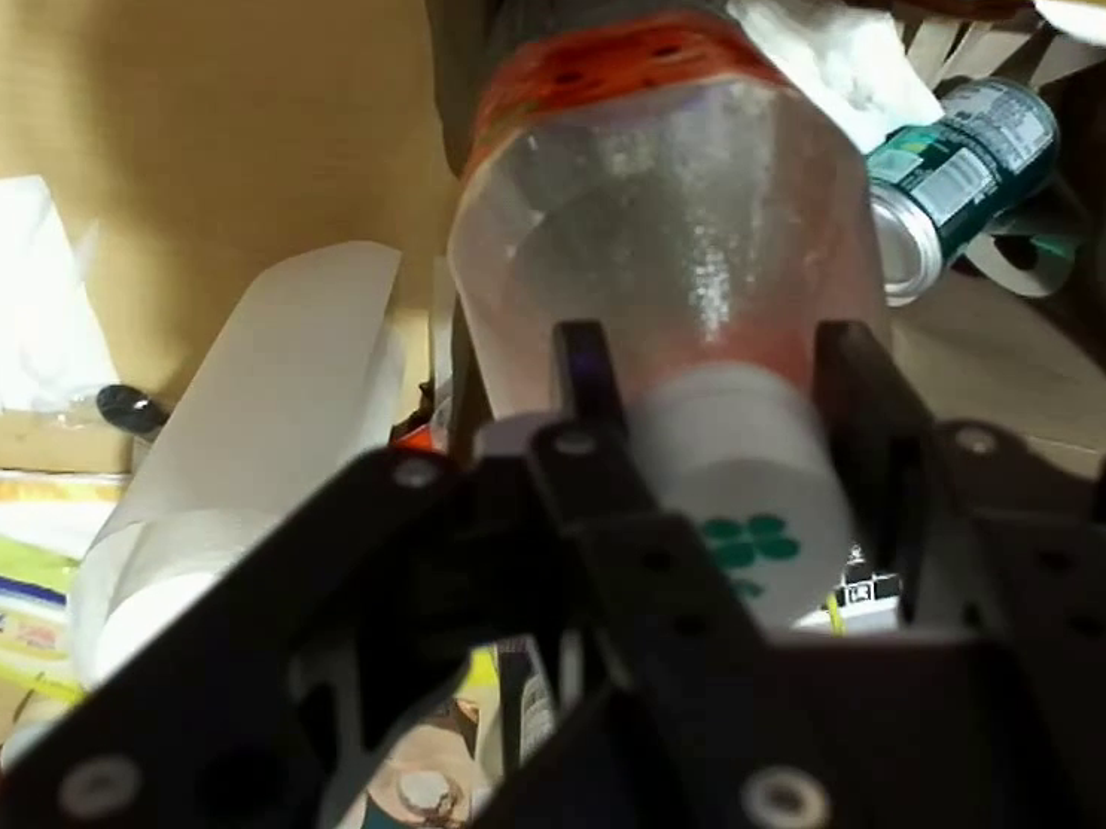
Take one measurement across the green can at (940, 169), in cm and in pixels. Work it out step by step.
Real size: about 5.2 cm
Edge pixels: (903, 127), (988, 223)
Apparent size = sqrt((988 - 903)^2 + (223 - 127)^2) = 128 px
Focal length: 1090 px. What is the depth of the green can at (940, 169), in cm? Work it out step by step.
Depth = focal length * real size / apparent size = 1090 * 5.2 / 128 = 44.3 cm
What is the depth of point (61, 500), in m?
0.78
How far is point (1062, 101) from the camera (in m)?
0.53
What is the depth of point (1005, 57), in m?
0.50
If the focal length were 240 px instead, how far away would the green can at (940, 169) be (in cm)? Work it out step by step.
Depth = focal length * real size / apparent size = 240 * 5.2 / 128 = 9.8 cm
